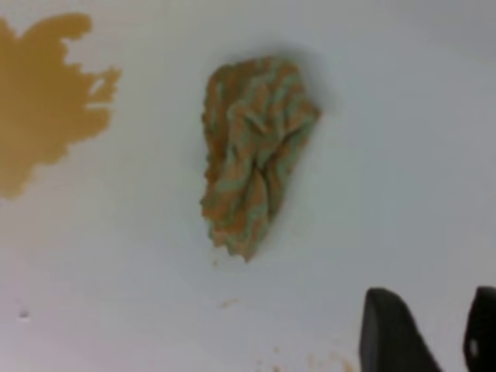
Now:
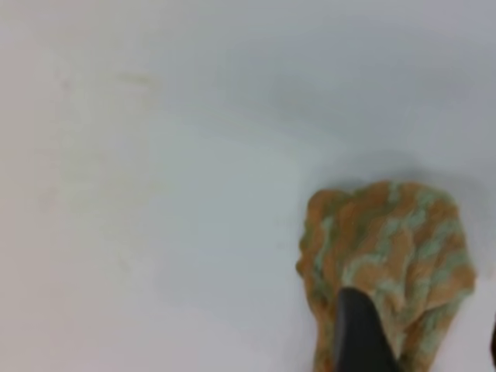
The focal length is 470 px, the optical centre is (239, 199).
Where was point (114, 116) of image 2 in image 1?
[108, 43]
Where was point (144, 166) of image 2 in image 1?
[128, 79]
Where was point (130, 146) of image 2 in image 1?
[119, 65]
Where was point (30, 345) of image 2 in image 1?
[52, 195]
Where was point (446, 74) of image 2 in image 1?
[337, 23]
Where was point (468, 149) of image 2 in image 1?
[346, 78]
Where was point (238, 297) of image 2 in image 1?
[188, 171]
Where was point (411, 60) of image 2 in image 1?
[313, 12]
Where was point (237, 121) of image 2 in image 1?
[192, 50]
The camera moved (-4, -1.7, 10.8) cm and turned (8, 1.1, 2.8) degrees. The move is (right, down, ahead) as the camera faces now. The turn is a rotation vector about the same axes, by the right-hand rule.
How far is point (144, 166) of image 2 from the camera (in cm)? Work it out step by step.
Match in image 1: (128, 79)
Lens distortion: small
Without the rotation = (128, 79) rotated by (-8, -1.1, -2.8) degrees = (117, 152)
Disparity in x = 117 - 144 = -27 px
Pixels from centre = 117 - 239 = -122 px
Depth = (focal length * move right - pixels from centre * move ahead) / disparity = (470 * (-4) - (-122) * 10.8) / (-27) = (-1880 - (-1317.6)) / (-27) = -562.4 / (-27) = 20.8 cm
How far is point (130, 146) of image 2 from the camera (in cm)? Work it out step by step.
Match in image 1: (119, 65)
Lens distortion: small
Without the rotation = (119, 65) rotated by (-8, -1.1, -2.8) degrees = (108, 139)
Disparity in x = 108 - 130 = -22 px
Pixels from centre = 108 - 239 = -131 px
Depth = (focal length * move right - pixels from centre * move ahead) / disparity = (470 * (-4) - (-131) * 10.8) / (-22) = (-1880 - (-1414.8)) / (-22) = -465.2 / (-22) = 21.1 cm
